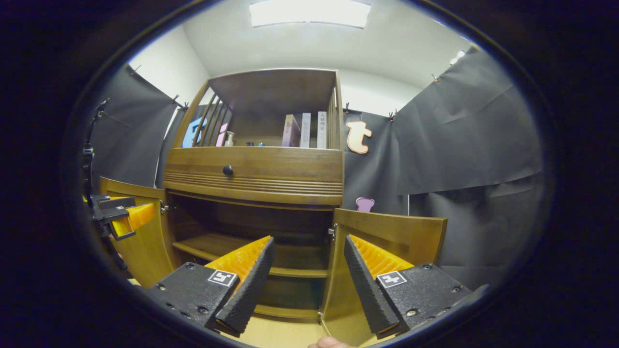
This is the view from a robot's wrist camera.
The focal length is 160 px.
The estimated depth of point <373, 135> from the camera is 951 mm.
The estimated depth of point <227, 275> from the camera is 63 mm.
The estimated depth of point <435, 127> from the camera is 575 mm.
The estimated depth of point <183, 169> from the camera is 319 mm.
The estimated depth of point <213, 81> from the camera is 451 mm.
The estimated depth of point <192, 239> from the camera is 418 mm.
